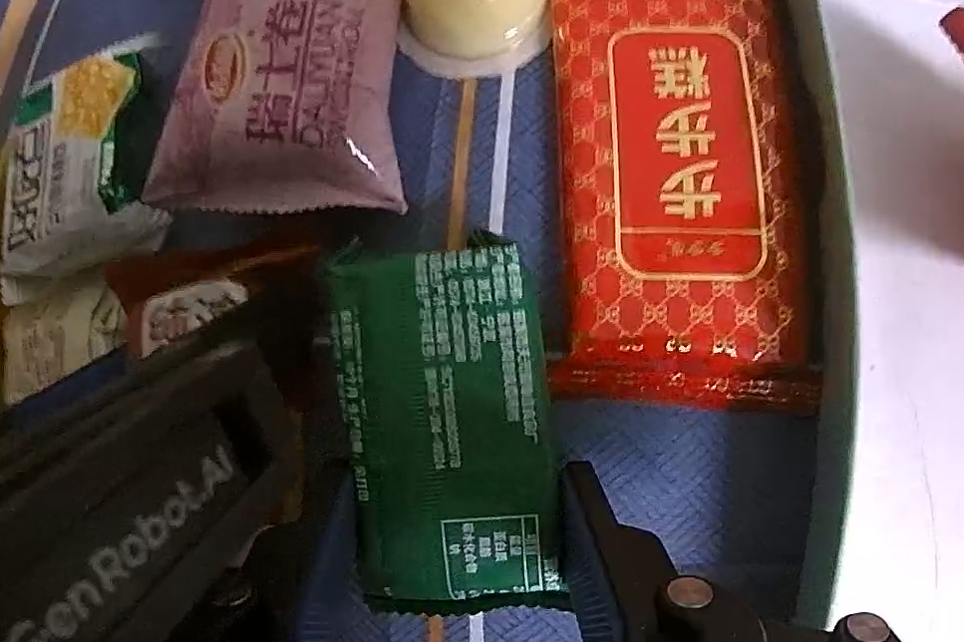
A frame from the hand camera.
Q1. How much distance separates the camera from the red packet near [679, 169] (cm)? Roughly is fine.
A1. That's 12 centimeters.

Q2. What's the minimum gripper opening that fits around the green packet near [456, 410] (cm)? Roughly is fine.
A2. It's about 4 centimeters across.

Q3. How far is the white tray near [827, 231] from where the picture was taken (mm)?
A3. 104 millimeters or so.

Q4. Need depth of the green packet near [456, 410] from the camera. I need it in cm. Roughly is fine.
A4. 11 centimeters from the camera.

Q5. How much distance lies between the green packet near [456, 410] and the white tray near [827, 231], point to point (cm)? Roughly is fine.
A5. roughly 8 centimeters

